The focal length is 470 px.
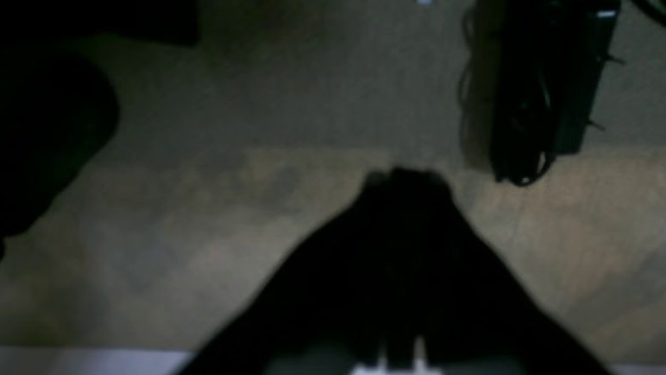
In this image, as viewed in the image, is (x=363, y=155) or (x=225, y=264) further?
(x=225, y=264)

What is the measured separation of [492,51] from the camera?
0.623 m

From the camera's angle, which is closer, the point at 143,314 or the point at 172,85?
the point at 172,85

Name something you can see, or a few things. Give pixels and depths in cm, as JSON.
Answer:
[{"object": "carpet", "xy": [315, 70], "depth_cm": 67.7}, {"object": "black power strip", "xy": [552, 61], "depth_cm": 55.3}]

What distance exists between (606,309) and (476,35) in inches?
25.71

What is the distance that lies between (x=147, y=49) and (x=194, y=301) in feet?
1.795

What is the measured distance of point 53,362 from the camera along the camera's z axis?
1211 mm

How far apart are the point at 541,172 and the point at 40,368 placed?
4.085ft

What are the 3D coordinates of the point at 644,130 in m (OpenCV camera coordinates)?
(0.468, -0.087, 0.661)

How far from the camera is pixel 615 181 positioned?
2.363ft

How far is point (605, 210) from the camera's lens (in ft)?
2.475

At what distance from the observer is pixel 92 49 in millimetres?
710

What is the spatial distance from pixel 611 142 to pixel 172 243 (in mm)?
790

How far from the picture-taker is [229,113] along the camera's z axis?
29.07 inches

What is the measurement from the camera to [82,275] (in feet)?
3.376

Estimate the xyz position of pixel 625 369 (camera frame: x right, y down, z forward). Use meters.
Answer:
(0.696, 0.432, 1.004)

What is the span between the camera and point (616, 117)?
656mm
